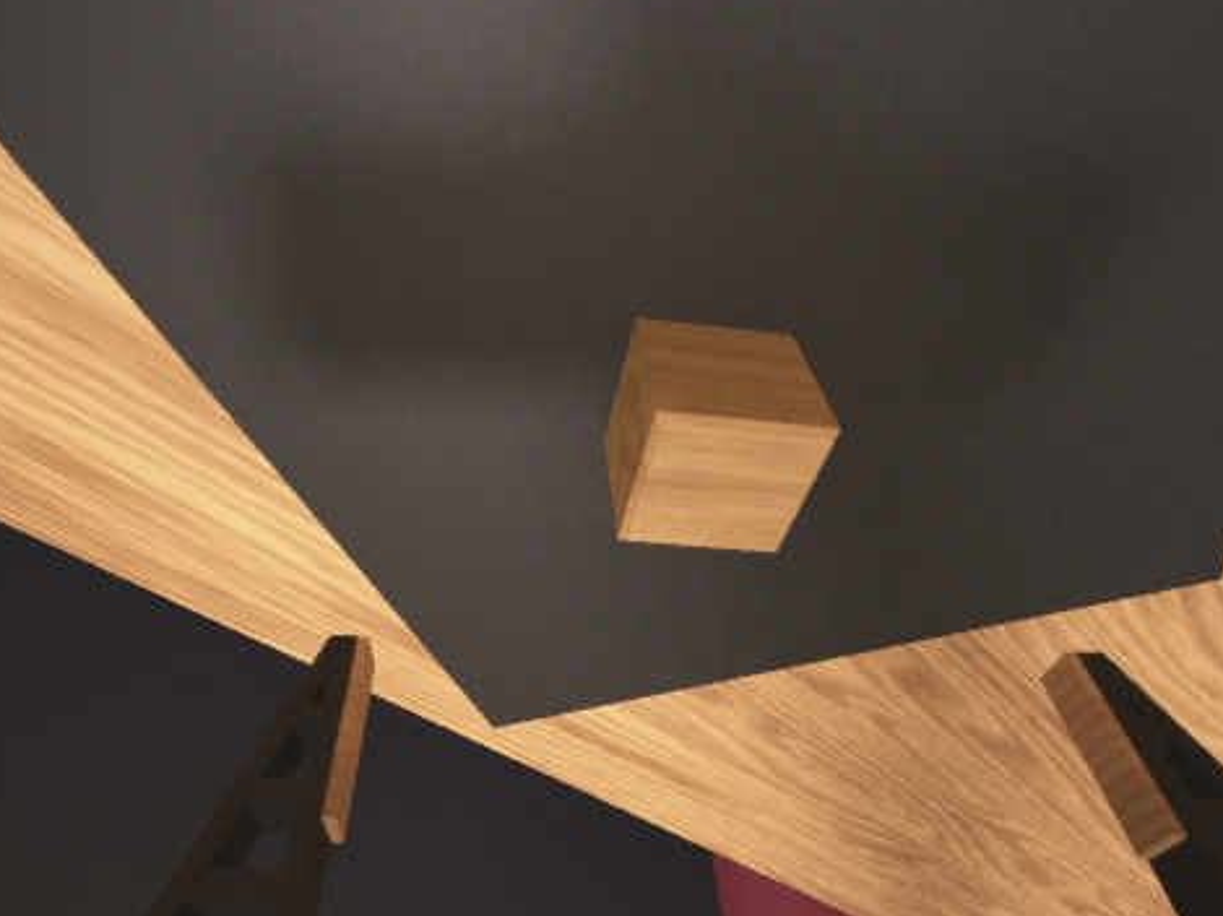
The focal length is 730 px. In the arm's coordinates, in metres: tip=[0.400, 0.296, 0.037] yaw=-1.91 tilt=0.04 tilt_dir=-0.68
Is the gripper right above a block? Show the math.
Block: pixel (714, 435)
Where the gripper would land: (677, 502)
Gap right in the image: about 0.003 m
Gap up in the image: about 0.017 m
Image right, in the arm's axes = (cos(yaw), sin(yaw)) = (cos(-1.91), sin(-1.91)) = (-0.333, -0.943)
Image up, in the arm's axes = (-sin(yaw), cos(yaw)) = (0.943, -0.333)
Move = gap right * image right + gap up * image up = 0.003 * (-0.333, -0.943) + 0.017 * (0.943, -0.333) = (0.015, -0.008) m
Goal = tip + move = (0.400, 0.296) + (0.015, -0.008) = (0.415, 0.288) m
Distance to move = sqrt(0.015^2 + (-0.008)^2) = 0.017 m
Lined up (within 0.02 m)? 0.017 < 0.02, so yes
